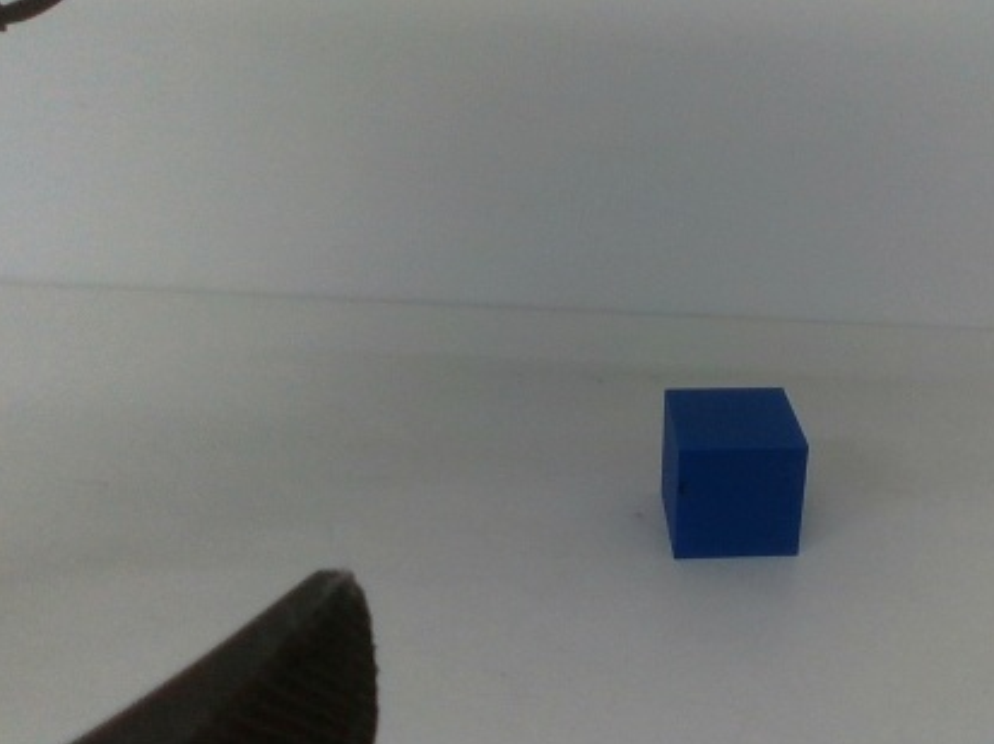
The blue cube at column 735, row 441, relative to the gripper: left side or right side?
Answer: right
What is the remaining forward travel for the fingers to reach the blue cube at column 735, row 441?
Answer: about 0.278 meters
